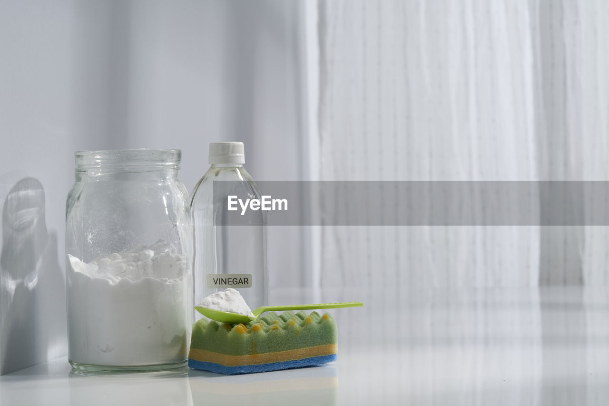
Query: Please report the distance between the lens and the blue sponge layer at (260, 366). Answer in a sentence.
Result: The blue sponge layer at (260, 366) has a depth from the camera of 70.3 cm.
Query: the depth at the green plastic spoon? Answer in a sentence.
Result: In this image, the depth of the green plastic spoon is roughly 75.4 cm.
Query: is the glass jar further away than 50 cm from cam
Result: Yes
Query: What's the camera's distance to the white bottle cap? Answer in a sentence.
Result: The estimated depth of the white bottle cap from the camera is 76.9 cm.
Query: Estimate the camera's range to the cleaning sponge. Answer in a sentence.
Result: The camera is separated from the cleaning sponge by 70.0 cm.
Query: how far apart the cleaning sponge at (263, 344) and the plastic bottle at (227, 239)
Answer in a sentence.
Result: The segment joining the cleaning sponge at (263, 344) and the plastic bottle at (227, 239) has a length of 12.9 cm.
